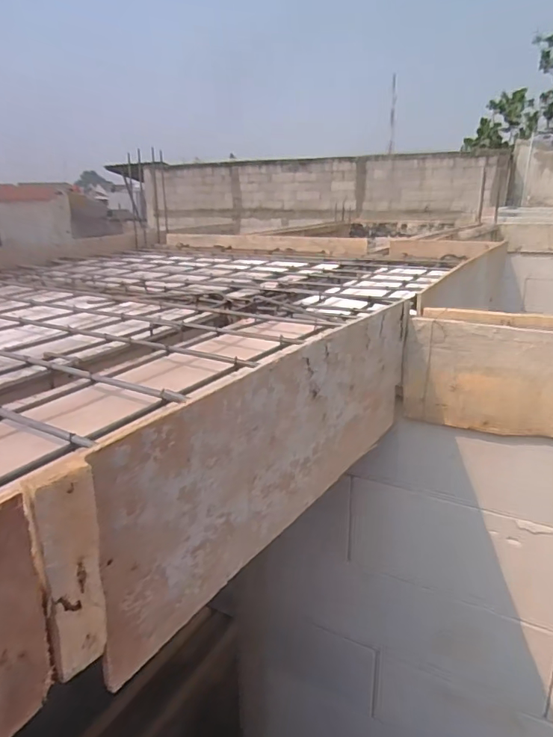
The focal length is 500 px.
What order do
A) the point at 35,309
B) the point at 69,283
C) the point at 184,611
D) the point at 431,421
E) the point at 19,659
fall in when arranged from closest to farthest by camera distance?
the point at 19,659 → the point at 184,611 → the point at 431,421 → the point at 35,309 → the point at 69,283

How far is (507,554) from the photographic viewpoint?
86.8 centimetres

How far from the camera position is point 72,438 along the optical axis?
445 millimetres

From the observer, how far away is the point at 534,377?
0.748m

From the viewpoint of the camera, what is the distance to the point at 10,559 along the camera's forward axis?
0.939 feet

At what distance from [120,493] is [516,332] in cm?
62.0

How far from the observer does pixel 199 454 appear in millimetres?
422

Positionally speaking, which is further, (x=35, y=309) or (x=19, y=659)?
(x=35, y=309)

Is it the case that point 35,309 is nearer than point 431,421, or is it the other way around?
point 431,421

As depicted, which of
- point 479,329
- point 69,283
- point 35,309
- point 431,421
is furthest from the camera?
point 69,283

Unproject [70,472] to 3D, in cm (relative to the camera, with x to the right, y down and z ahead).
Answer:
(-12.4, 6.3, 30.3)

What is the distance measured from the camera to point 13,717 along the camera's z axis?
31.1 cm

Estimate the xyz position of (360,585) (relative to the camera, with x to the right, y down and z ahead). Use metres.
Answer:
(0.193, 0.497, 1.154)

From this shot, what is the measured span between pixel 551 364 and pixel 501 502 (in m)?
0.254

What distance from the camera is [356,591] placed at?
116.8 centimetres

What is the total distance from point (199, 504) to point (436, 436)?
0.543 m

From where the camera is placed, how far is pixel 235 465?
1.551 ft

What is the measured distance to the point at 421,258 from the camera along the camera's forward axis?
1.552 m

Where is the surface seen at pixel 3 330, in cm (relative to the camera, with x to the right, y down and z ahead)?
(-48.6, -6.7, 89.7)

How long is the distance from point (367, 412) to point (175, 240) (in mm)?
1475

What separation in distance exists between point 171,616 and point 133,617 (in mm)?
54

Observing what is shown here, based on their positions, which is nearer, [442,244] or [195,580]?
[195,580]

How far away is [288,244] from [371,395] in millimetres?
1119
